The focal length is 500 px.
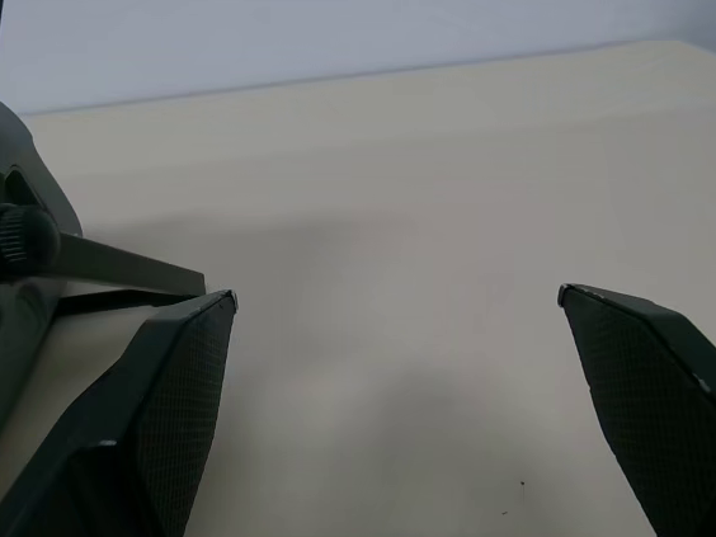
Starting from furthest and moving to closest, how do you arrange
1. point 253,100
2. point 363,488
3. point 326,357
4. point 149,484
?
point 253,100
point 326,357
point 363,488
point 149,484

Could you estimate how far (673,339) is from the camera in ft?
0.239

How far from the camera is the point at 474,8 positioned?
43.4 centimetres

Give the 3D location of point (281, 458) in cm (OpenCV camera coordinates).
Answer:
(-2.1, 5.3, 13.9)

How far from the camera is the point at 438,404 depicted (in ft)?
0.493

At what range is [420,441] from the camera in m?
0.142

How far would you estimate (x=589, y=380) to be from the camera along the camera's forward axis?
0.095 meters

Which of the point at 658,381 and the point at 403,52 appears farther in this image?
the point at 403,52

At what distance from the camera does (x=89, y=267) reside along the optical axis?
12.5 centimetres

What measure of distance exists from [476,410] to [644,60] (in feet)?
1.336

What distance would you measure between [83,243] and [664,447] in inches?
4.96

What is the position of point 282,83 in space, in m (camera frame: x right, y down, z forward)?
(-0.071, -0.175, 0.468)

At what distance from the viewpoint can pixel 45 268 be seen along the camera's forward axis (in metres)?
0.101

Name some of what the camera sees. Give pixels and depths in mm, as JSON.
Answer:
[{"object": "small knob", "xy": [4, 232], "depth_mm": 90}]

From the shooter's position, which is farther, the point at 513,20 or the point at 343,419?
the point at 513,20

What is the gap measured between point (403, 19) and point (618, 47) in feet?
0.659

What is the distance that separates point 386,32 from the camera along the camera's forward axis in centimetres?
44.2

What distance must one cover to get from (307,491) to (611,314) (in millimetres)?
89
